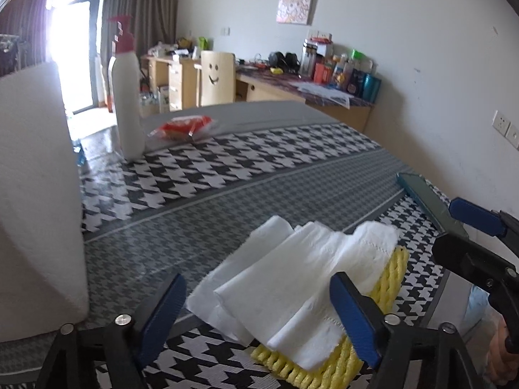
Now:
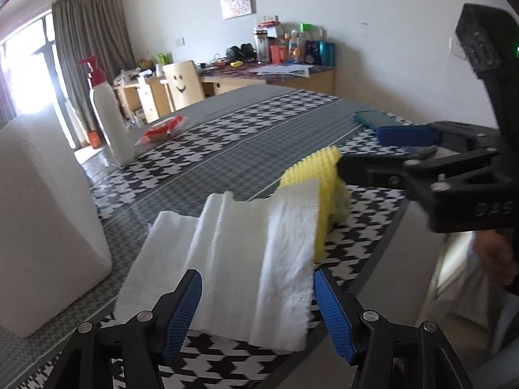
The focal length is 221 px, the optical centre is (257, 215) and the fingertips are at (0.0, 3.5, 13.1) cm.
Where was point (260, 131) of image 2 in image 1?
[297, 168]
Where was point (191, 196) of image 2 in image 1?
[202, 242]
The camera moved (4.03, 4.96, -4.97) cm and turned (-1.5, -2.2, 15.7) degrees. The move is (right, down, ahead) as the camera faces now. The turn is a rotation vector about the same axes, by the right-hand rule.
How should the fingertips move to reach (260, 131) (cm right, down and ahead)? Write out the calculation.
Match in image 1: (297, 168)
Lens distortion: small
Corrected for the turn = (297, 168) rotated by (1.5, 2.2, -15.7) degrees = (291, 151)
Parallax in x = 291 − 260 = 31 px
Pixels from centre = 291 − 257 = 34 px
Depth = (focal length × move right − pixels from centre × move ahead) ÷ parallax = (221 × 4.03 − 34 × (-4.97)) ÷ 31 = (890.63 − (-168.98)) ÷ 31 = 1059.61 ÷ 31 = 34.2 cm
Right of the camera ≈ 0.5 cm
Down from the camera ≈ -13.7 cm
Offset = (right, down, depth) − fingertips = (0.5, -13.7, 34.2) − (0.0, 3.5, 13.1) = (0.5, -17.2, 21.1) cm
Would the fingertips close on that exact spot? no
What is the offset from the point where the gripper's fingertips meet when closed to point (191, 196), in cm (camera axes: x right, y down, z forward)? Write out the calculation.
Match in image 1: (202, 242)
Lens distortion: small
Corrected for the turn = (202, 242) rotated by (1.5, 2.2, -15.7) degrees = (219, 249)
Parallax in y = 249 − 196 = 53 px
Pixels from centre = 249 − 215 = 34 px
Depth = (focal length × move down − pixels from centre × move ahead) ÷ parallax = (221 × 4.96 − 34 × (-4.97)) ÷ 53 = (1096.16 − (-168.98)) ÷ 53 = 1265.14 ÷ 53 = 23.9 cm
Right of the camera ≈ -7.5 cm
Down from the camera ≈ -2.1 cm
Offset = (right, down, depth) − fingertips = (-7.5, -2.1, 23.9) − (0.0, 3.5, 13.1) = (-7.5, -5.6, 10.8) cm
Would the fingertips close on that exact spot? no
